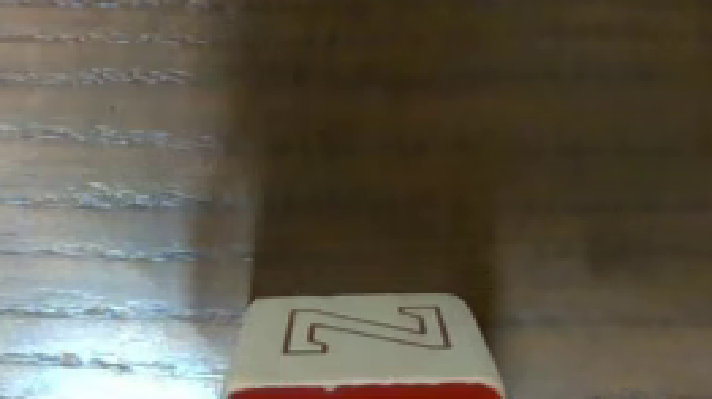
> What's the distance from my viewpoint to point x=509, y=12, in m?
around 0.113m
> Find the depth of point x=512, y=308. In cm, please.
around 12.1cm
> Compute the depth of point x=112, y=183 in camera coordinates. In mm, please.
around 116mm
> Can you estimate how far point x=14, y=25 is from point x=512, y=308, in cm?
around 7.6cm
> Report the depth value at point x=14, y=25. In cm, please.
around 11.2cm
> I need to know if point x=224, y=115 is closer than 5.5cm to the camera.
no
